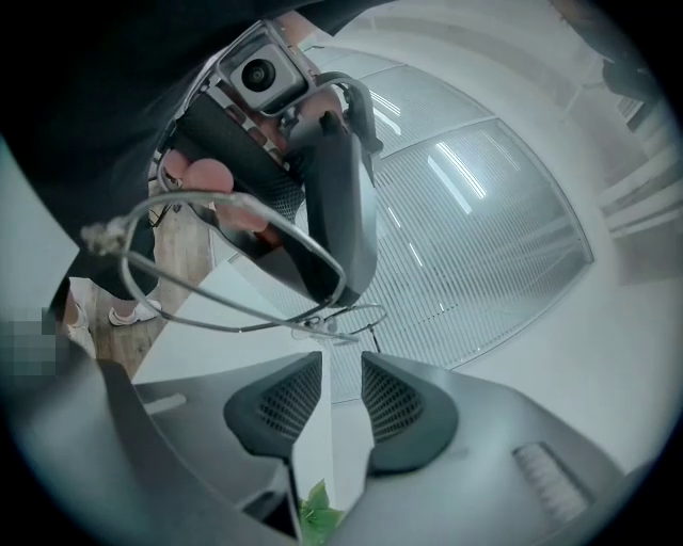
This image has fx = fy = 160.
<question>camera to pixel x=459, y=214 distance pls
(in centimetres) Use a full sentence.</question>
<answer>From the viewpoint of this photo, pixel x=459, y=214 is 59.4 cm away.</answer>
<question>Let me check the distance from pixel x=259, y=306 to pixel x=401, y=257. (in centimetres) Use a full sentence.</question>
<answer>Between pixel x=259, y=306 and pixel x=401, y=257, the distance is 58.1 cm.</answer>
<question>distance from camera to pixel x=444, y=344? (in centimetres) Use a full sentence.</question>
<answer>The image puts pixel x=444, y=344 at a depth of 56.2 cm.</answer>
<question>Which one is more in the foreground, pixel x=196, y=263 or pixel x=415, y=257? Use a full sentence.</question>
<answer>Between pixel x=196, y=263 and pixel x=415, y=257, the one that comes first in depth is pixel x=415, y=257.</answer>
